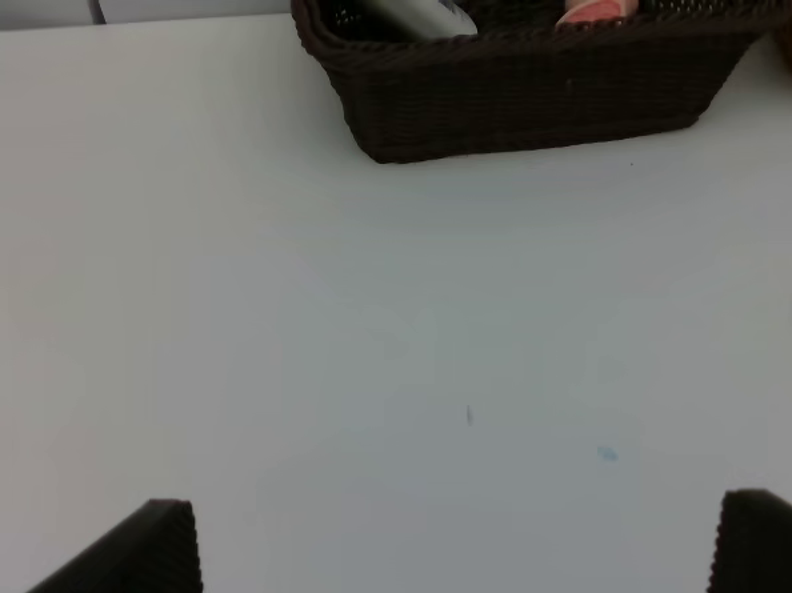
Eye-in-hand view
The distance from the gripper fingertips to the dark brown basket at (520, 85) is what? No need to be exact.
~16 inches.
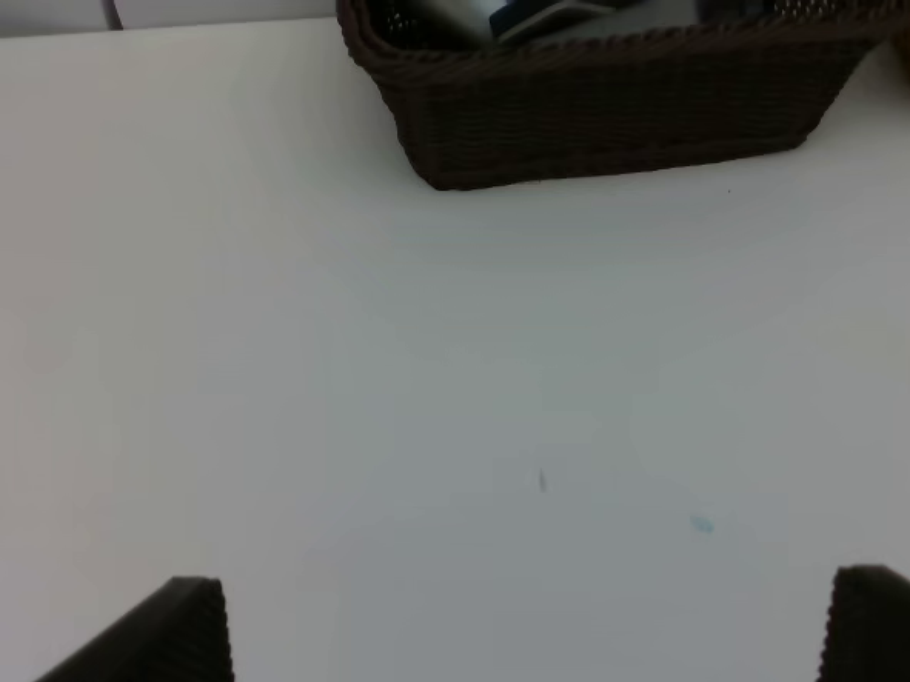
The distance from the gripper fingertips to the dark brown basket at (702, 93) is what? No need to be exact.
~17 inches.
